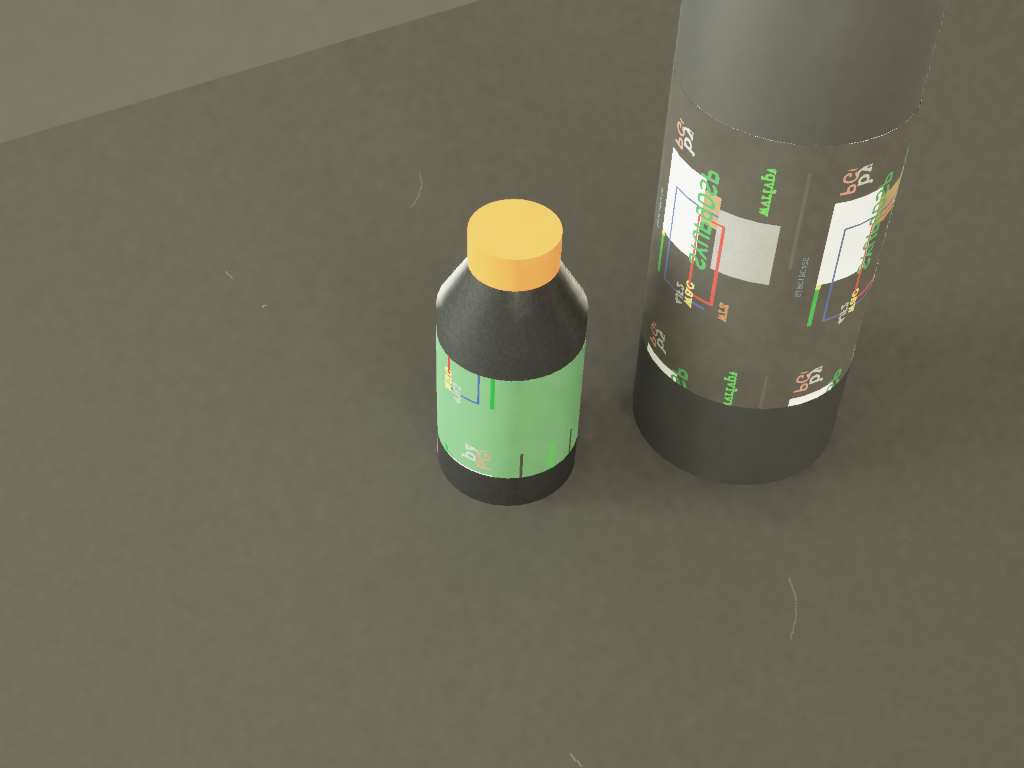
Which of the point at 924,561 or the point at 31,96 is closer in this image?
the point at 924,561

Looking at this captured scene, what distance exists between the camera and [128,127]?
2.215 ft

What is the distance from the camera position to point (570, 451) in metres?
0.52

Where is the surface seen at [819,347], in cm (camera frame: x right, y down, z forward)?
(10.2, -1.2, 49.0)

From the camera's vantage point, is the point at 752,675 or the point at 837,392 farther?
the point at 837,392

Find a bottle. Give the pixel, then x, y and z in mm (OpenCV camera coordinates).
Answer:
(510,358), at (0, -8, 472)

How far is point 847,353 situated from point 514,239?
127 millimetres

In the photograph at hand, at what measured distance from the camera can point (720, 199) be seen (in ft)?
1.48

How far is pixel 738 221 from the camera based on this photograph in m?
0.45

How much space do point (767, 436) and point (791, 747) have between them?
0.11 meters

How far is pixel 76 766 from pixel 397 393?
0.18m

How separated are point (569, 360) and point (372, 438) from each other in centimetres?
9.7

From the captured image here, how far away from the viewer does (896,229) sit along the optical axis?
0.64m

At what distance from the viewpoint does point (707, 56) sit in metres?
0.43

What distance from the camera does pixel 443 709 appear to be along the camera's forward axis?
0.47 metres

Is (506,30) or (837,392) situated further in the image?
(506,30)

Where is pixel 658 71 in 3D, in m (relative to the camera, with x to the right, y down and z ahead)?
(0.071, -0.152, 0.719)

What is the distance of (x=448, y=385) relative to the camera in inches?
19.53
